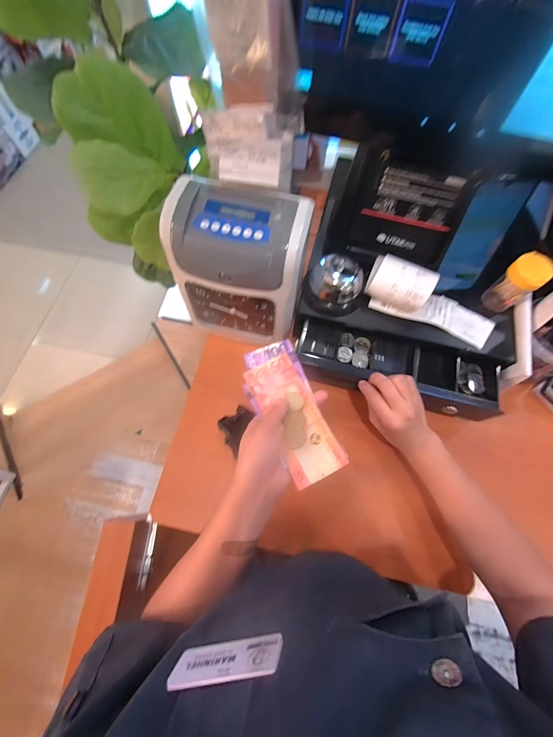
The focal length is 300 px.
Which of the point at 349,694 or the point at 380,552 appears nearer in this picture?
the point at 349,694

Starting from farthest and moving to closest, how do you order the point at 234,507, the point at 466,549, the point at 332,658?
the point at 466,549, the point at 234,507, the point at 332,658

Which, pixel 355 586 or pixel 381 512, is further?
pixel 381 512

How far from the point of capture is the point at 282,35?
26.3cm

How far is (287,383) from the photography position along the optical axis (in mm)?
378

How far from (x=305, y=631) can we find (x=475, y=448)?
1.343ft

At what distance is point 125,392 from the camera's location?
1371 mm

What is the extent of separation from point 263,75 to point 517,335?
1.525ft

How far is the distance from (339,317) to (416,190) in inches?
7.47

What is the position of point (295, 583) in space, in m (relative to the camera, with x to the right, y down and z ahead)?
(0.017, 0.199, 0.278)

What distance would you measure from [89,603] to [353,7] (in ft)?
2.309

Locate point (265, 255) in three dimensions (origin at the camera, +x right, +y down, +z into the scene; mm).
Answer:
(-13, -139, 369)

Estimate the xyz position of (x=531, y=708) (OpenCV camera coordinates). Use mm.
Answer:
(173, 231, 204)

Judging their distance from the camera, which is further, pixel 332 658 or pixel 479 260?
pixel 479 260

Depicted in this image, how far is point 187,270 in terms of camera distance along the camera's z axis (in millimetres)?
403

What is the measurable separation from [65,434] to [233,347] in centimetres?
120.6

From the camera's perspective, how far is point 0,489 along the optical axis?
1.183 m

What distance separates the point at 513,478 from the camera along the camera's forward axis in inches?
18.85

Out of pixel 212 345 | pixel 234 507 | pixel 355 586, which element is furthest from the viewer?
pixel 212 345

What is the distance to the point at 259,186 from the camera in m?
0.383

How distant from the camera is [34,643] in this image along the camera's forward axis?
1087mm

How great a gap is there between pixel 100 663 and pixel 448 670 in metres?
0.283

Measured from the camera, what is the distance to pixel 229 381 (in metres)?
0.504
